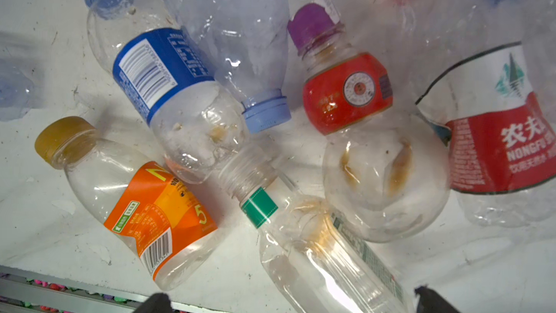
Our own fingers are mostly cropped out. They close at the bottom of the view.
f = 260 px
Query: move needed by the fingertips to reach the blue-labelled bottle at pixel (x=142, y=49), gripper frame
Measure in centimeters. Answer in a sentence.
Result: To land the fingertips on the blue-labelled bottle at pixel (x=142, y=49), translate the gripper 9.1 centimeters left, 7.1 centimeters up and 11.3 centimeters forward.
